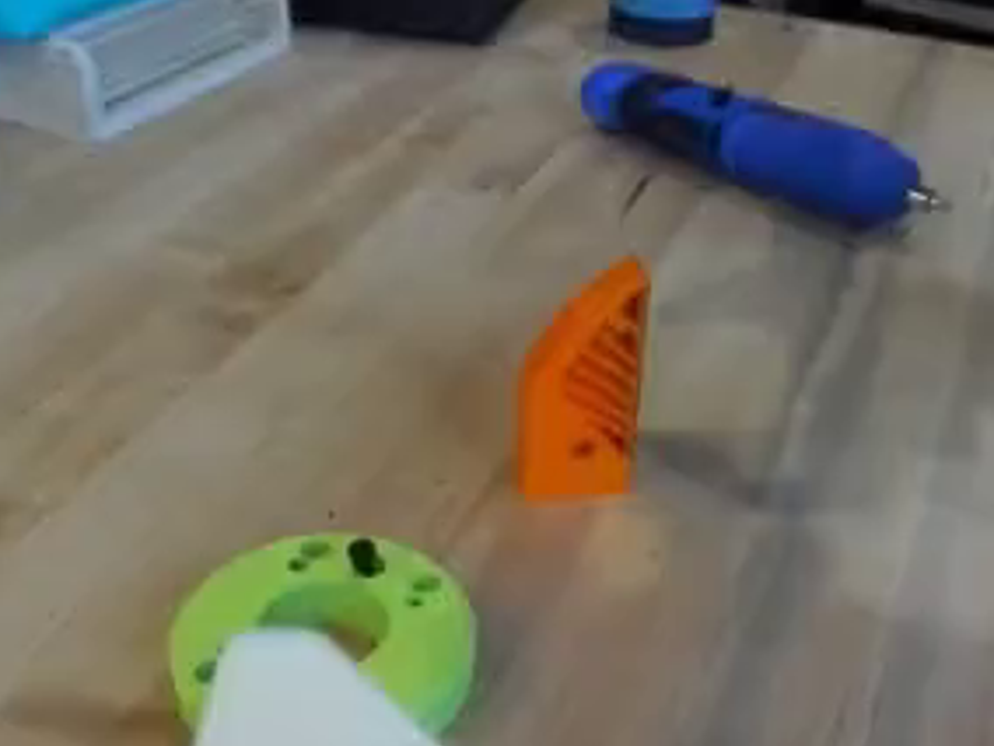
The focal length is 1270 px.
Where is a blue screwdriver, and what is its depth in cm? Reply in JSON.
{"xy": [810, 159], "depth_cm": 64.1}
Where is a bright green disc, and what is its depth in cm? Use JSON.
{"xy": [358, 590], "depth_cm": 38.9}
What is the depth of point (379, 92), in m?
0.772
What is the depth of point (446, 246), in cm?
61.2
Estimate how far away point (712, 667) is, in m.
0.396
